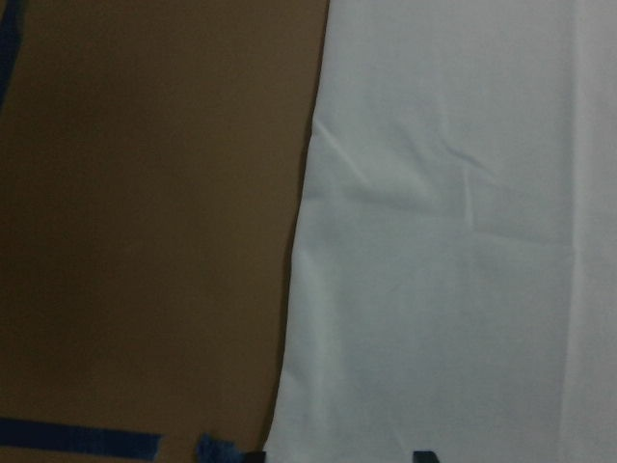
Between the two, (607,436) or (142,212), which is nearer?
(142,212)

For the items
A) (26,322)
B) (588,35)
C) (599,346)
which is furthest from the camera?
(588,35)

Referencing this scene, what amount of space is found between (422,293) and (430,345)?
2.4cm

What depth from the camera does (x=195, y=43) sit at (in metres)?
0.205

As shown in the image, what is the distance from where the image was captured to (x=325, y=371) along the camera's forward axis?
19.4 centimetres

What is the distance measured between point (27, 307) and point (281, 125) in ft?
0.426

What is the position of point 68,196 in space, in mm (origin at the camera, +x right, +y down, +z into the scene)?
(-99, -16, 185)

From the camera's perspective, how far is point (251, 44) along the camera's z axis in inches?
8.28

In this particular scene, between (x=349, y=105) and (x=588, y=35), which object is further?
(x=588, y=35)

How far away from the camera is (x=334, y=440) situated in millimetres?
190

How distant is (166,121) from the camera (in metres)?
0.197

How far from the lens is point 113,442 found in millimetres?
174

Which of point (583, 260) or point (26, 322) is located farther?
point (583, 260)

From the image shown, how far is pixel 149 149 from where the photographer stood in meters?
0.194

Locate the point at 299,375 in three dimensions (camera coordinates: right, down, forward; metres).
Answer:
(-0.004, 0.060, 0.191)

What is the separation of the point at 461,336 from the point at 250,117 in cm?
14.1

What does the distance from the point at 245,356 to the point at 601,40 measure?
0.849ft

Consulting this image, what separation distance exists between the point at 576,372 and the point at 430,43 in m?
0.179

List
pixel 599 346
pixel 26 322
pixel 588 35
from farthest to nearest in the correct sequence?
pixel 588 35 → pixel 599 346 → pixel 26 322

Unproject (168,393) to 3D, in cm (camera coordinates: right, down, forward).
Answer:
(-5.7, 6.4, 18.1)

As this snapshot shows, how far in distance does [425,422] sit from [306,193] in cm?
11.5

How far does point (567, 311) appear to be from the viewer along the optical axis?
22.3 centimetres

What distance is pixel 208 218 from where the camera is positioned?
195 millimetres
